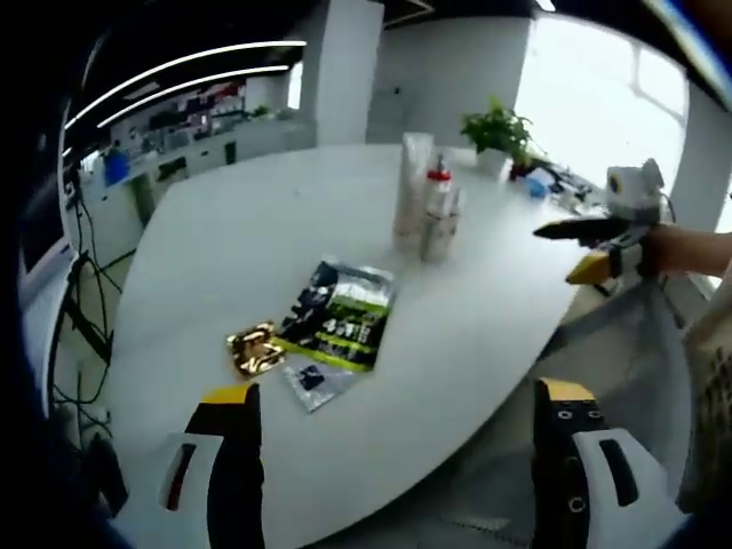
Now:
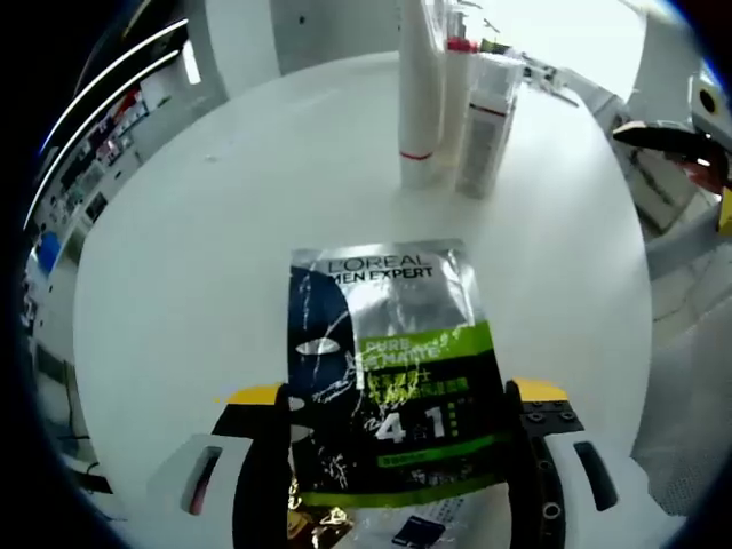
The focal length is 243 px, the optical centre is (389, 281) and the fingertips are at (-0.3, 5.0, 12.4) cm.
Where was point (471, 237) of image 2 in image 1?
[409, 278]
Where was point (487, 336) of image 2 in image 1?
[389, 313]
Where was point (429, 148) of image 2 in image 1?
[406, 229]
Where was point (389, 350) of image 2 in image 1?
[345, 301]
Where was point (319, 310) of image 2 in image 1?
[325, 279]
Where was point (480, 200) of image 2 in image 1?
[426, 264]
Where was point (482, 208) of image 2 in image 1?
[426, 268]
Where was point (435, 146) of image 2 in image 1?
[409, 229]
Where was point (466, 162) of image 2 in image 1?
[423, 242]
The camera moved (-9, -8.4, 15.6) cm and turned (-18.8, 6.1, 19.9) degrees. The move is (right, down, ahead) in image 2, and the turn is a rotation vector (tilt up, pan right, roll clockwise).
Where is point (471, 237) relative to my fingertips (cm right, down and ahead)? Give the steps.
In image 1: (409, 278)
Lens distortion: small
Corrected for the turn = (409, 278) rotated by (18.8, -6.1, -19.9) degrees = (367, 194)
Parallax in x = 367 - 471 = -104 px
Pixels from centre = 367 - 389 = -22 px
Depth = (focal length * move right - pixels from centre * move ahead) / parallax = (243 * (-9) - (-22) * 15.6) / (-104) = (-2187 - (-343.2)) / (-104) = -1843.8 / (-104) = 17.7 cm
Right of the camera ~ 6.3 cm
Down from the camera ~ -3.4 cm
From the fingertips = (right, down, depth) - fingertips = (6.3, -3.4, 17.7) - (-0.3, 5.0, 12.4) = (6.6, -8.4, 5.3) cm
Between the fingers? no
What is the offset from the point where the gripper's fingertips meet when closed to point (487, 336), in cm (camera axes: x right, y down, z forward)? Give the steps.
In image 1: (389, 313)
Lens distortion: small
Corrected for the turn = (389, 313) rotated by (18.8, -6.1, -19.9) degrees = (360, 237)
Parallax in x = 360 - 487 = -127 px
Pixels from centre = 360 - 389 = -29 px
Depth = (focal length * move right - pixels from centre * move ahead) / parallax = (243 * (-9) - (-29) * 15.6) / (-127) = (-2187 - (-452.4)) / (-127) = -1734.6 / (-127) = 13.7 cm
Right of the camera ~ 6.0 cm
Down from the camera ~ 3.4 cm
From the fingertips = (right, down, depth) - fingertips = (6.0, 3.4, 13.7) - (-0.3, 5.0, 12.4) = (6.3, -1.6, 1.3) cm
Between the fingers? no
